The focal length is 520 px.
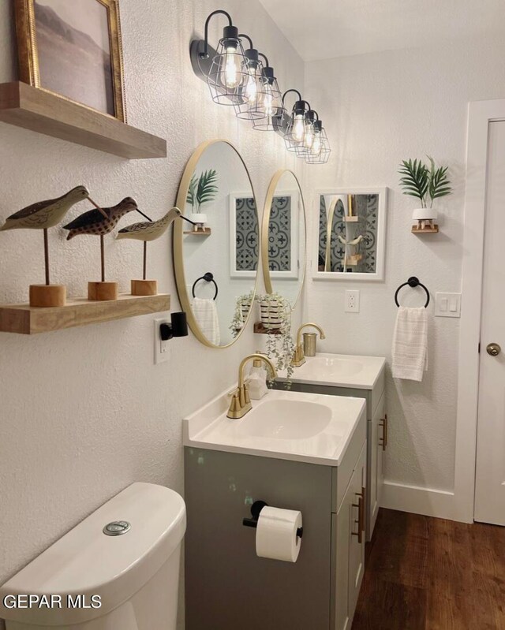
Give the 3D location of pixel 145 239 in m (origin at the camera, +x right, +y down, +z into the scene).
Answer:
(-0.25, -0.17, 1.19)

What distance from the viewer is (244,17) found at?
2.03 m

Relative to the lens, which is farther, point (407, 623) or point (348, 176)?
point (348, 176)

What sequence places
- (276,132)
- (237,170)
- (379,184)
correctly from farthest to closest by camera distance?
(379,184)
(276,132)
(237,170)

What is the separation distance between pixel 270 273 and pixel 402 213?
855 millimetres

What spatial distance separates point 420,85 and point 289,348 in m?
1.51

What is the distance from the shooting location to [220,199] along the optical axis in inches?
70.5

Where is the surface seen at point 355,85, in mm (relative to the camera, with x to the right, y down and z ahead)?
(543, -1210, 2736)

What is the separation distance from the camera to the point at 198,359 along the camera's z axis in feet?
5.66

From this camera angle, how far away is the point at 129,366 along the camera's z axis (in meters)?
1.34

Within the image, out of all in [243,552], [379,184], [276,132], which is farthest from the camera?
[379,184]

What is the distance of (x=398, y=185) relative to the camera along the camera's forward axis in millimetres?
2695

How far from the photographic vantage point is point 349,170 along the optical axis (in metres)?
2.79

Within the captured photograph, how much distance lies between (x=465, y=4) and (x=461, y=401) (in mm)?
1832

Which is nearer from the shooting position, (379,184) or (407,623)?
(407,623)

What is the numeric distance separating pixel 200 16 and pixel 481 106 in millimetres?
1533

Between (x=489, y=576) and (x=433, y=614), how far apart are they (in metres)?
0.40

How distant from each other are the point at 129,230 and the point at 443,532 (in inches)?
90.5

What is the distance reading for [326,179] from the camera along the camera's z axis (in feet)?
9.32

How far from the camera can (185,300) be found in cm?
158

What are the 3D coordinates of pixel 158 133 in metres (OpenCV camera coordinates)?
(-0.26, -0.50, 1.44)

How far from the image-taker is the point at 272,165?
238cm
